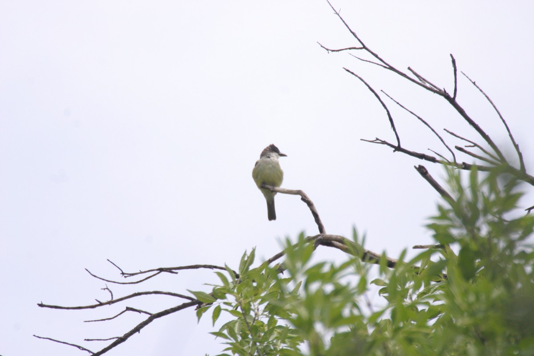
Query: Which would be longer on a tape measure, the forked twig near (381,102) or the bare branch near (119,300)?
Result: the bare branch
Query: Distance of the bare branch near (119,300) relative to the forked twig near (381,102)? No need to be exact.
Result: 0.7 meters
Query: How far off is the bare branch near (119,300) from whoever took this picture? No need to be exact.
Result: 1.7 meters
